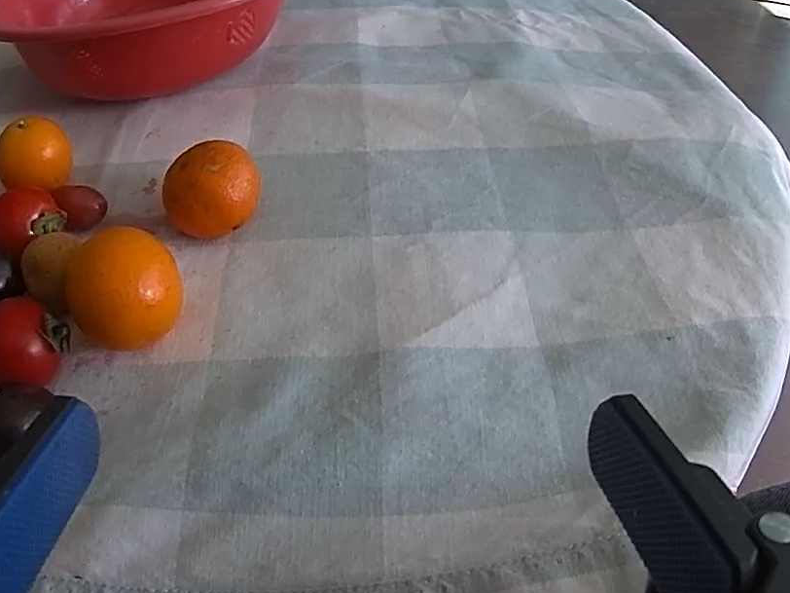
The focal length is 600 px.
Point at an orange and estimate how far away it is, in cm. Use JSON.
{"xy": [121, 281], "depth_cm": 17.1}
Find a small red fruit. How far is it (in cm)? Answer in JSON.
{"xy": [23, 215], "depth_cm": 20.2}
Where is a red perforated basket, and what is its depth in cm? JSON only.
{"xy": [131, 18], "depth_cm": 23.1}
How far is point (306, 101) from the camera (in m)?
0.292
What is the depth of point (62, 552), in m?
0.132
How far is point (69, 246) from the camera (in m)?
0.193
